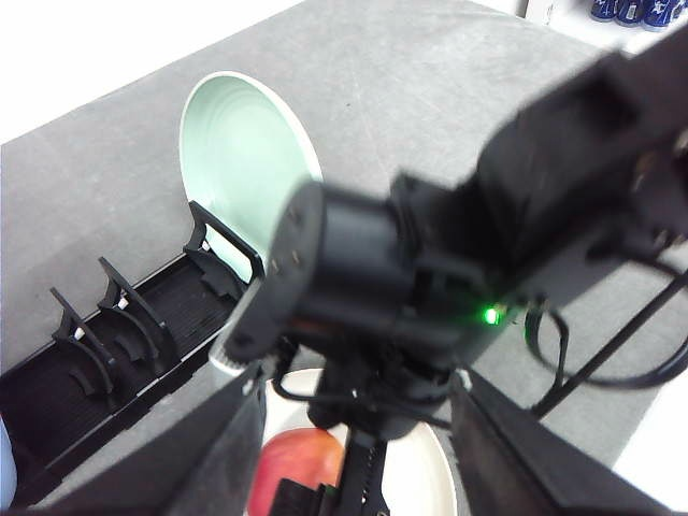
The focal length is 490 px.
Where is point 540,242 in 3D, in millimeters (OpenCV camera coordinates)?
(62, -5, 166)

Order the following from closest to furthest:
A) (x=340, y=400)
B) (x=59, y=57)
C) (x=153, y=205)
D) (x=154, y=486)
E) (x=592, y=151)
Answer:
(x=154, y=486)
(x=592, y=151)
(x=340, y=400)
(x=153, y=205)
(x=59, y=57)

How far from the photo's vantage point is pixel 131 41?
0.726m

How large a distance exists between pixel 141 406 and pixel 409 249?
1.121 ft

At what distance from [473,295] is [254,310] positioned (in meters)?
0.088

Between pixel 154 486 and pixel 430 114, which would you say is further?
pixel 430 114

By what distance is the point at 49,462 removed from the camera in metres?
0.382

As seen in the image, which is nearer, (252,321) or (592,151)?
(592,151)

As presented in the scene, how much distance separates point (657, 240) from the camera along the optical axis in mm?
165

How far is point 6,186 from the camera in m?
0.611

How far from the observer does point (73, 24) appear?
0.655 meters

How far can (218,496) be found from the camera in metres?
0.088

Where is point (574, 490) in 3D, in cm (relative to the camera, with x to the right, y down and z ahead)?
(3.2, 3.4, 7.2)

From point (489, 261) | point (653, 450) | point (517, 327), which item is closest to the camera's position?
point (489, 261)

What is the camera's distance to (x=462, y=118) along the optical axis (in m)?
0.673

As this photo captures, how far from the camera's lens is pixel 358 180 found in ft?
1.980

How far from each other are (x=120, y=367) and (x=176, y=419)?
72 mm

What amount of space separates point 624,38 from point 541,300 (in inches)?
61.73

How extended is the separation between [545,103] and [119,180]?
578 millimetres

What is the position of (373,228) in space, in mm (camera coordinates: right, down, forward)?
(6, -10, 175)

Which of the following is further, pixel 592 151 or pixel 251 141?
pixel 251 141

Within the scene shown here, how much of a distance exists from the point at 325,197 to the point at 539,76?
0.671 metres

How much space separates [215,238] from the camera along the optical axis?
0.499 metres
